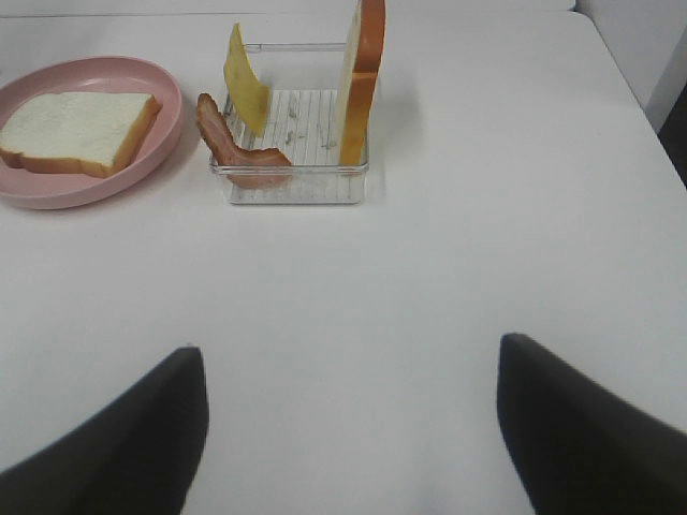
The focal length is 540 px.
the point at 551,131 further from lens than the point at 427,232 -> yes
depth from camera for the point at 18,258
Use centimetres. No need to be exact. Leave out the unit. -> 44
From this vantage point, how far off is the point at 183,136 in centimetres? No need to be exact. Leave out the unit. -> 54
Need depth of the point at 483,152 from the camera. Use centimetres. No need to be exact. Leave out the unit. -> 51
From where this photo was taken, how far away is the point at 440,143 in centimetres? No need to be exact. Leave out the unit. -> 52
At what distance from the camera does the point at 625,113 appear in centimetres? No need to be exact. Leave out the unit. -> 54
